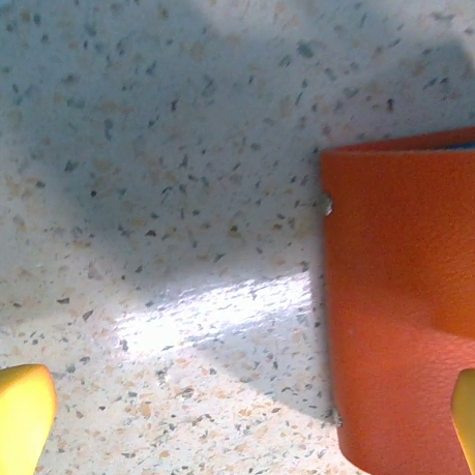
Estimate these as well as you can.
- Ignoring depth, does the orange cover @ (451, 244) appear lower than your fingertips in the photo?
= no
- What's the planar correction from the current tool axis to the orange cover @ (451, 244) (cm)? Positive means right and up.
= [5.1, 2.5]
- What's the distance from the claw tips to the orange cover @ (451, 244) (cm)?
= 6.2
